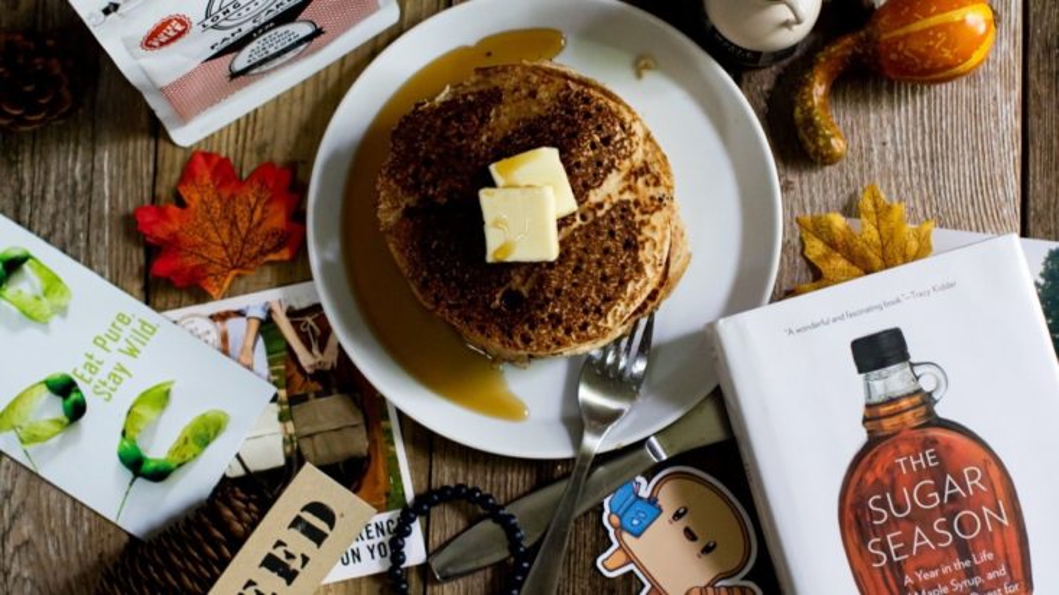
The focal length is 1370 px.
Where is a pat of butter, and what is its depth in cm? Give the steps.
Pixel: (538, 175)
Edges: (499, 161), (577, 201)
Apparent size = sqrt((577 - 499)**2 + (201 - 161)**2) = 88 px
Actual size ~ 4.0 cm
Depth = focal length * actual size / apparent size = 1370 * 4.0 / 88 = 62.3 cm
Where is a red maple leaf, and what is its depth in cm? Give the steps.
Pixel: (221, 224)
Edges: (150, 266), (296, 195)
Apparent size = sqrt((296 - 150)**2 + (266 - 195)**2) = 162 px
Actual size ~ 8.2 cm
Depth = focal length * actual size / apparent size = 1370 * 8.2 / 162 = 69.3 cm
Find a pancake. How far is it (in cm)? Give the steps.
Pixel: (591, 239)
Edges: (398, 123), (660, 299)
Apparent size = sqrt((660 - 398)**2 + (299 - 123)**2) = 316 px
Actual size ~ 14.9 cm
Depth = focal length * actual size / apparent size = 1370 * 14.9 / 316 = 64.6 cm
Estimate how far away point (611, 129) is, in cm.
64.8
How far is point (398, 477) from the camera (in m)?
0.69
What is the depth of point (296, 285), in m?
0.70
